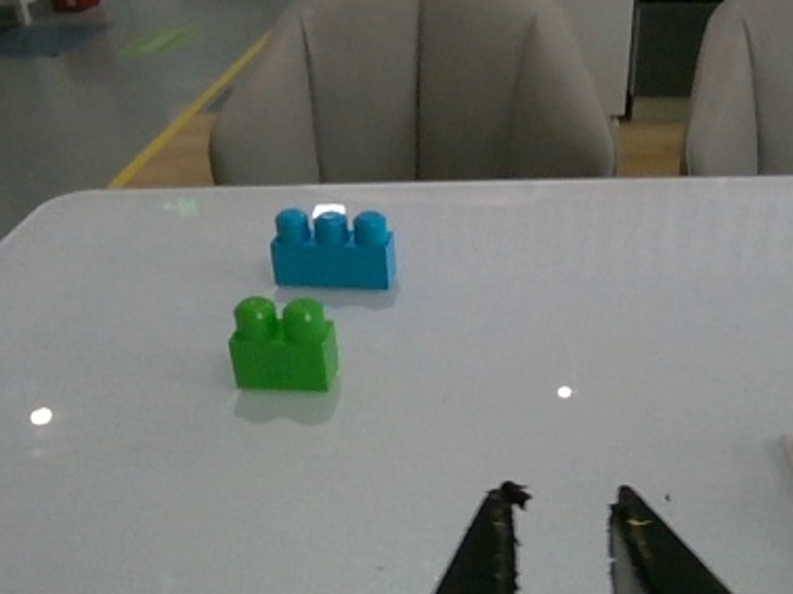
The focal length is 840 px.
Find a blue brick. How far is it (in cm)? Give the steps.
Position in the image: (326, 257)
Edges: (271, 247), (393, 250)
Apparent size = √((393 - 271)² + (250 - 247)²) = 122 px
Actual size ≈ 9.8 cm
Distance from the camera = focal length · actual size / apparent size = 840 · 9.8 / 122 = 67.5 cm
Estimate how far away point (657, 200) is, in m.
0.837
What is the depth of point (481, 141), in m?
1.067
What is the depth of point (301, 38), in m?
1.016
